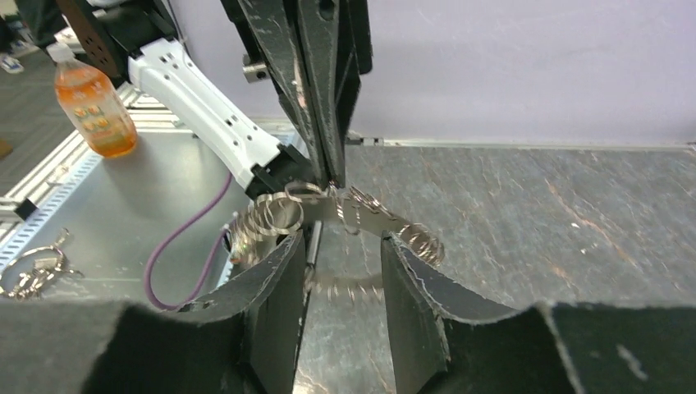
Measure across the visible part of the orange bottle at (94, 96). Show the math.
Real span ≈ 8.7 cm
Endpoints: (66, 112), (112, 86)
Span in pixels = √((112 − 66)² + (112 − 86)²) = 53 px
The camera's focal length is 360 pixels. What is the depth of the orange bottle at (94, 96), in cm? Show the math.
Depth = focal length × real span / span in pixels = 360 × 8.7 / 53 = 59.1 cm
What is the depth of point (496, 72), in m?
0.641
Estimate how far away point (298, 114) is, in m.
0.166
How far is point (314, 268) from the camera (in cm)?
49.4
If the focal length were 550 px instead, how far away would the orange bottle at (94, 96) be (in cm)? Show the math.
Depth = focal length × real span / span in pixels = 550 × 8.7 / 53 = 90.3 cm
